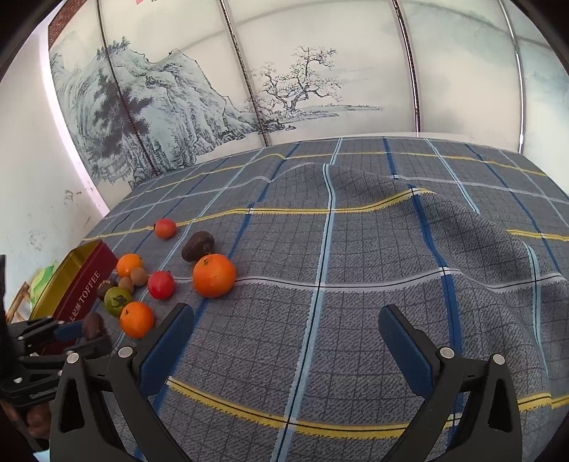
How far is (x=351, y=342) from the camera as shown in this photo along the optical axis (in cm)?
13.2

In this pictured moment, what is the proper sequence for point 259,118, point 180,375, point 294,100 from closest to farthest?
point 180,375, point 294,100, point 259,118

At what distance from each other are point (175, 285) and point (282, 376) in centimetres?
15.7

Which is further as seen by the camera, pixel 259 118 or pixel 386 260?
pixel 259 118

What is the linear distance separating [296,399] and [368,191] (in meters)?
0.221

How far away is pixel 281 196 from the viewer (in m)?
0.305

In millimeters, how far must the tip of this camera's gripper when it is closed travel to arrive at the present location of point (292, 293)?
48

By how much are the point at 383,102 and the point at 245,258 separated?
599mm

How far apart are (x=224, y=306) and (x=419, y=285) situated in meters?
0.163

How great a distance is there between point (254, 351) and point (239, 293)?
60 millimetres

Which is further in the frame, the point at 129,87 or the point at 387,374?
the point at 129,87

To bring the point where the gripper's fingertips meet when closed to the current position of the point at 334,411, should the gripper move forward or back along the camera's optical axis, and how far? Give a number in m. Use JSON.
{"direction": "back", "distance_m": 0.030}

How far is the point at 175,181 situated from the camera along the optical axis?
0.558 metres

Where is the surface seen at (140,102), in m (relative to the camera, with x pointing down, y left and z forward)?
(-0.523, 0.548, 0.565)

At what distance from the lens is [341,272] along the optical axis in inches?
7.13

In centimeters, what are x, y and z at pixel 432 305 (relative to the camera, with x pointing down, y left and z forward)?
(4.6, -10.5, 12.5)

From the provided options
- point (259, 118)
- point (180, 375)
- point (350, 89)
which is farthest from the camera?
point (259, 118)

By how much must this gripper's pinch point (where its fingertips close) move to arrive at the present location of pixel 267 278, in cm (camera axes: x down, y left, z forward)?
(-0.2, 1.7, 6.6)

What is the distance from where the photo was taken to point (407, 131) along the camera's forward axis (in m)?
0.531

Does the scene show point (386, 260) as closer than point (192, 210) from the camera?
Yes

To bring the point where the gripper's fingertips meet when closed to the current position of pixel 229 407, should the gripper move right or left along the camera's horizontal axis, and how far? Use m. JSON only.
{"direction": "left", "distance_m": 0.039}

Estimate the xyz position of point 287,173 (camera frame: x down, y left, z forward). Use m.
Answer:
(-0.105, -0.003, 0.335)

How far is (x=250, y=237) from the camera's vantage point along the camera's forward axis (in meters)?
0.247

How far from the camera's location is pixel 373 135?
458mm

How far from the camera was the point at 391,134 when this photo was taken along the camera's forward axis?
0.441 m

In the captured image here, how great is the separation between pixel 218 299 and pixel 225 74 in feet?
2.238

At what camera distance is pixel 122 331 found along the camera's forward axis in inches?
7.11
